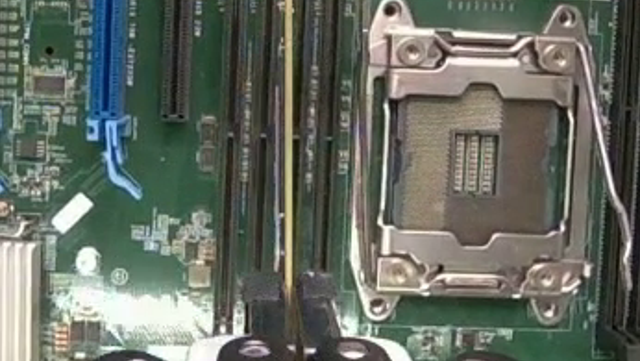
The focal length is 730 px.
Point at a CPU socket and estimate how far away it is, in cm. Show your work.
Pixel: (470, 119)
Edges: (470, 295), (476, 32)
Size in the image = √((476 - 470)² + (295 - 32)²) = 263 px
Physical size ≈ 8.3 cm
Depth = focal length · physical size / size in the image = 730 · 8.3 / 263 = 23.0 cm
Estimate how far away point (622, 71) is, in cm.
22.8
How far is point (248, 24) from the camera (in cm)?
22.8
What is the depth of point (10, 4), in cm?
22.8
